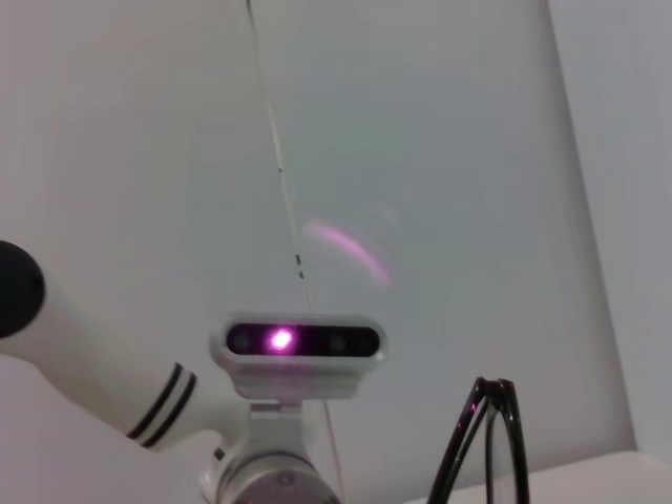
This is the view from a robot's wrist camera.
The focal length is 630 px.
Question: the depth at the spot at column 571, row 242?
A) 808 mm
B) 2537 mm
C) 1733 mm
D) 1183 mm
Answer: A

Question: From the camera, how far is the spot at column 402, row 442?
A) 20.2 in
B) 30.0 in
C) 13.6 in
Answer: B

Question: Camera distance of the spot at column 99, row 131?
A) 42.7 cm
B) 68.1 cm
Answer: B

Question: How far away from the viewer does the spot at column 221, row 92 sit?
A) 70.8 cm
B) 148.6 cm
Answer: A

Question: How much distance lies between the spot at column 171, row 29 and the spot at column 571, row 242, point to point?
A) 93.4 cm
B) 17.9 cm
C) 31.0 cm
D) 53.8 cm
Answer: D

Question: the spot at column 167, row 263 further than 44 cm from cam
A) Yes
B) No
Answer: A

